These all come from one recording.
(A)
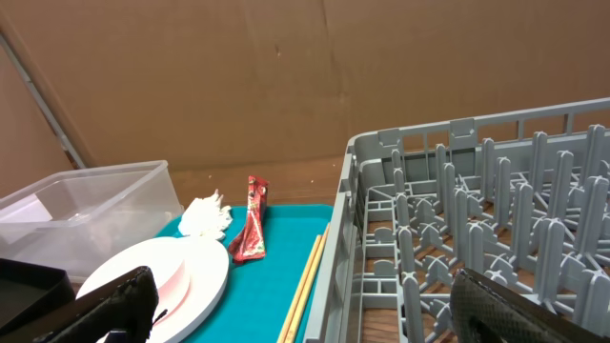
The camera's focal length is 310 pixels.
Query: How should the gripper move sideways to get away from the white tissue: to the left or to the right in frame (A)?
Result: right
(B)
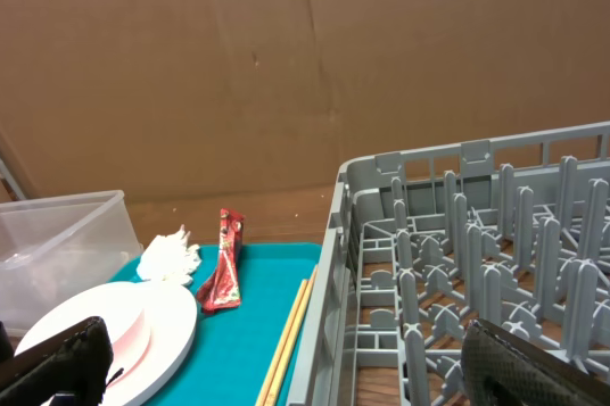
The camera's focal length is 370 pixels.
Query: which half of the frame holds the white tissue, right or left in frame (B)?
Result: left
